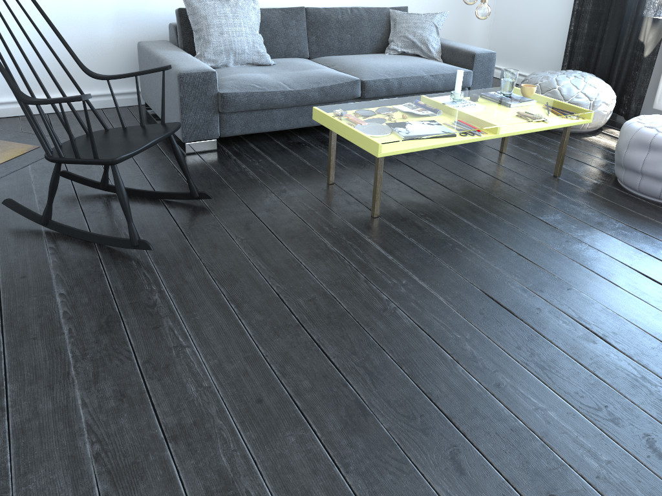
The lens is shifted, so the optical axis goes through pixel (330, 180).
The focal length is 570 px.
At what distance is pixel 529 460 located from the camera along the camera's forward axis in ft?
4.71

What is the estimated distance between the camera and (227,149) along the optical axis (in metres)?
3.41

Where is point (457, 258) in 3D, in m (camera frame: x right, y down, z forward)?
(0.52, 0.32, 2.34)

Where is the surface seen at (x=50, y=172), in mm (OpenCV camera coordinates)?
(-1460, -39, 2965)

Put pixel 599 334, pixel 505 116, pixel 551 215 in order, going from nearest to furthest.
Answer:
pixel 599 334
pixel 551 215
pixel 505 116

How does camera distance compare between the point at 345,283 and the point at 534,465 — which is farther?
the point at 345,283

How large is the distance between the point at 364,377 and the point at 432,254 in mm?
806

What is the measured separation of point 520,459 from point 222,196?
1799mm

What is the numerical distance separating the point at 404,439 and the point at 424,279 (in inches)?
30.7

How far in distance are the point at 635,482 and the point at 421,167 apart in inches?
81.1

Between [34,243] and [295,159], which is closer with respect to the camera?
[34,243]

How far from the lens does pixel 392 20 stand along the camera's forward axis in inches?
177

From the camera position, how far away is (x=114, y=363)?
66.5 inches

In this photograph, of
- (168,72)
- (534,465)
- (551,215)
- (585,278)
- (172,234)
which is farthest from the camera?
(168,72)

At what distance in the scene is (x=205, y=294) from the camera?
203cm

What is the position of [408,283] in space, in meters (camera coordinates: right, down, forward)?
(0.29, 0.39, 2.15)

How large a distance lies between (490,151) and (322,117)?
1313mm

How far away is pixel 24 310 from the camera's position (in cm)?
189

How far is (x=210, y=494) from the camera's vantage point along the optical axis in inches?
51.5

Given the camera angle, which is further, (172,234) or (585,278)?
(172,234)

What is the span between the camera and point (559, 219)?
2.74 metres

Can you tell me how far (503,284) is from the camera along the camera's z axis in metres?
2.18

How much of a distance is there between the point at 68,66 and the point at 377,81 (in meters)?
2.09
